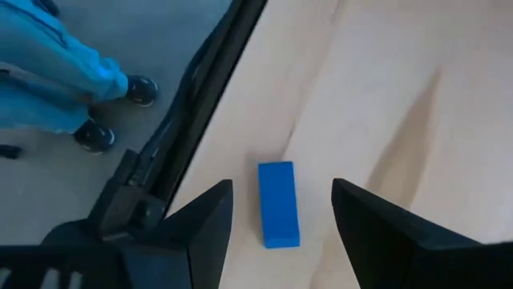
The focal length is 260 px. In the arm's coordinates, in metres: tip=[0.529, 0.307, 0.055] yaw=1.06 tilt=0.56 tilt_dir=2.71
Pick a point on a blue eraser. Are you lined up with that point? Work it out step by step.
Blue eraser: pixel (279, 204)
Going straight down, the gripper lands at: (283, 191)
Gap right in the picture: about -0.003 m
Gap up in the picture: about -0.007 m
Picture right, in the arm's axes = (cos(yaw), sin(yaw)) = (cos(1.06), sin(1.06)) = (0.489, 0.872)
Picture up, in the arm's axes = (-sin(yaw), cos(yaw)) = (-0.872, 0.489)
Move = gap right * picture right + gap up * picture up = -0.003 * (0.489, 0.872) + (-0.007) * (-0.872, 0.489) = (0.005, -0.006) m
Goal = tip + move = (0.529, 0.307) + (0.005, -0.006) = (0.534, 0.301) m
Length of the move = sqrt(0.005^2 + (-0.006)^2) = 0.008 m
Lined up (within 0.02 m)? 0.008 < 0.02, so yes
